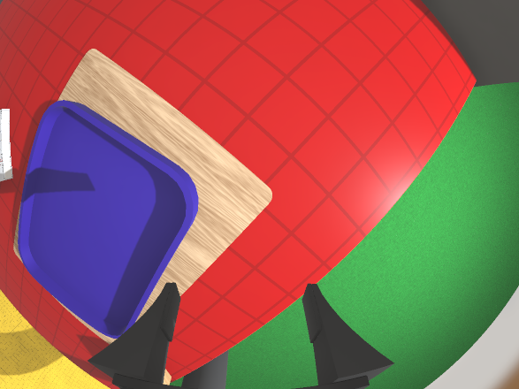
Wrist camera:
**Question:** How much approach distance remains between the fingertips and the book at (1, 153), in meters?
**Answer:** About 0.136 m, forward only.

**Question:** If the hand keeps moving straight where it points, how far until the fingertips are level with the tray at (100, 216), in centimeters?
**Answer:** About 11.5 cm.

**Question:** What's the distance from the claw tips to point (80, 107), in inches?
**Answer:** Approximately 9.7 in.

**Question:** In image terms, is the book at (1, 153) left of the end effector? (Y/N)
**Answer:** Y

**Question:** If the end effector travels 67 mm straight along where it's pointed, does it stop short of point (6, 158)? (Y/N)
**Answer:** Y

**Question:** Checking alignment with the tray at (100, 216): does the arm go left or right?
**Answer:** Going by the photo, left.

